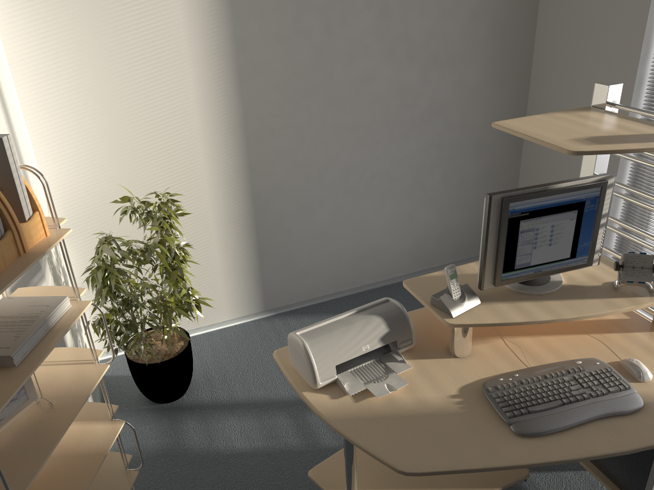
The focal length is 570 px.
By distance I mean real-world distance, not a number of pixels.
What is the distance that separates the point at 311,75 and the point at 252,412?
6.03 feet

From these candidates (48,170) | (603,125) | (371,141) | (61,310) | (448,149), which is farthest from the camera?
(448,149)

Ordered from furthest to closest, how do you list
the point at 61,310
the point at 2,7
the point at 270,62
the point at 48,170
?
1. the point at 270,62
2. the point at 48,170
3. the point at 2,7
4. the point at 61,310

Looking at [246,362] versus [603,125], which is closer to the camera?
[603,125]

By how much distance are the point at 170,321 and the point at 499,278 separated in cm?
156

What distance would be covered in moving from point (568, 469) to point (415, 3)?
99.4 inches

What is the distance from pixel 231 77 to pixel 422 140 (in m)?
1.28

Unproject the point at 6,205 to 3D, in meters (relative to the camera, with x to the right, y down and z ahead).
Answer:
(-0.82, -0.10, 1.46)

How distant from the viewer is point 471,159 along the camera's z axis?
12.5ft

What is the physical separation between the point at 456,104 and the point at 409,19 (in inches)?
25.2

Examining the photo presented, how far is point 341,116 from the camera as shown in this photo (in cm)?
331

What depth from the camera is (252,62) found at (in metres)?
2.99

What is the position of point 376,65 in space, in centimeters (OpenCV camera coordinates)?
(29, -104, 327)

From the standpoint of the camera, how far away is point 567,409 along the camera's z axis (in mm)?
1777

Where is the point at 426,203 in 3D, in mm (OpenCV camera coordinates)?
(673, -277, 3814)

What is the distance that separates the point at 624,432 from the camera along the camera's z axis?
1.70 metres

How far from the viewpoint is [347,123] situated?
11.0ft

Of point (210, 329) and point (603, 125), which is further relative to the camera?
point (210, 329)

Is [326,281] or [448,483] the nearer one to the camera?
[448,483]

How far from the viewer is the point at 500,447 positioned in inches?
65.9

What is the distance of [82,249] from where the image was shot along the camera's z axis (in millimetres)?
3048

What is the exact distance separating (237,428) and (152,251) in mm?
983

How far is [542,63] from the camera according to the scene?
11.8 ft
